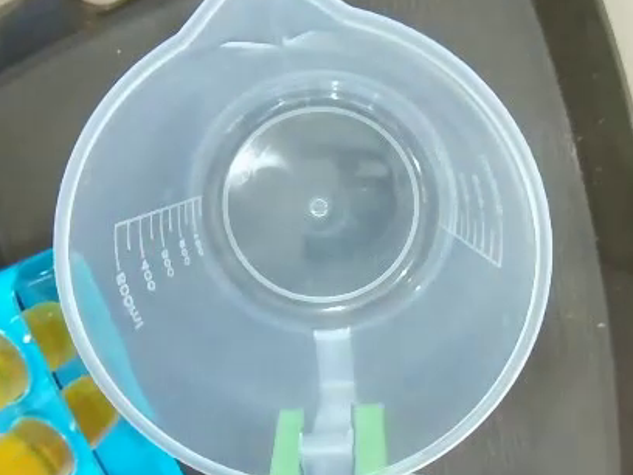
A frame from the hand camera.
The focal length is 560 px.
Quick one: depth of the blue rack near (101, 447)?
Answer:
I'd estimate 0.200 metres.
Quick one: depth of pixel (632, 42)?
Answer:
I'd estimate 0.205 metres.
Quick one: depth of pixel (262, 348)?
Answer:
I'd estimate 0.166 metres.
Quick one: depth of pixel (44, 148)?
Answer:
I'd estimate 0.223 metres.
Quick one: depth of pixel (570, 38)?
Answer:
I'd estimate 0.192 metres.
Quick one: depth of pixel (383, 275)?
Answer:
I'd estimate 0.203 metres.
